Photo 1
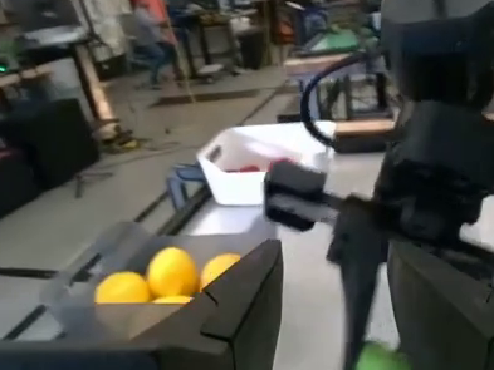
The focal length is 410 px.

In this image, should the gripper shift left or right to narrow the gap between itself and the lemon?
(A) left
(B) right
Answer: (A)
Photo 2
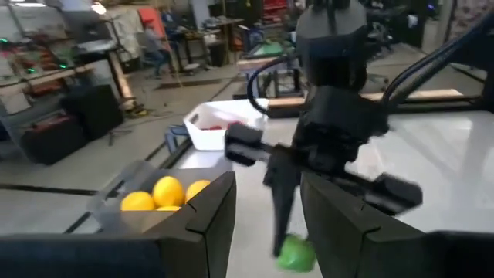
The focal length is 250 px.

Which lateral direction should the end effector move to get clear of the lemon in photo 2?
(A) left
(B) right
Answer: (B)
